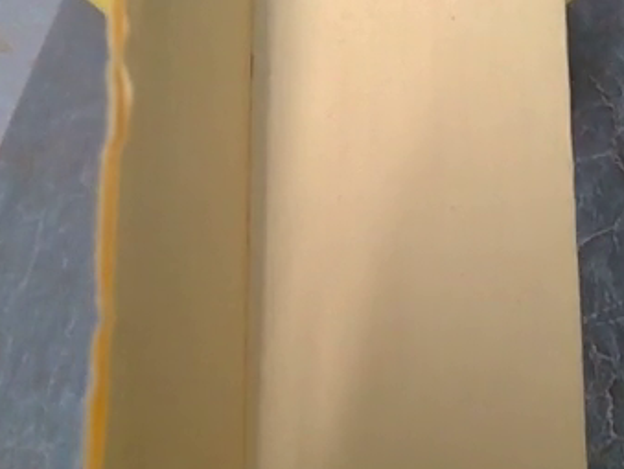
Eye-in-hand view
### Distance of pixel <413, 238> from the lens (m)? Reply in plain English.
I'd estimate 0.074m.

### Let me know the depth of pixel <334, 269>. In m, please. Reply in plain English.
0.074m.

### Give me the depth of pixel <219, 238>. In m, please. Reply in plain English.
Maybe 0.070m.

